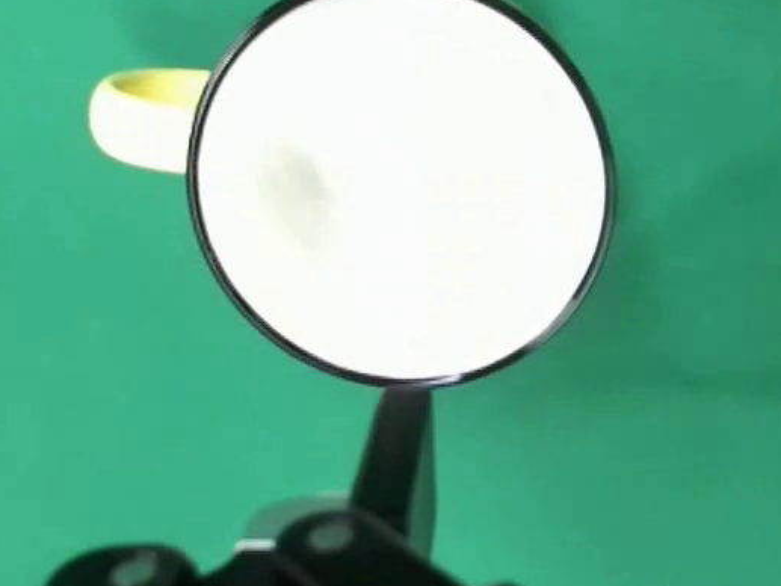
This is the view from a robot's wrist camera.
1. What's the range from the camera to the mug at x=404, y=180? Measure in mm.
About 255 millimeters
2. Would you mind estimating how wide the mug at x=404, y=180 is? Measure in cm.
About 9.6 centimeters
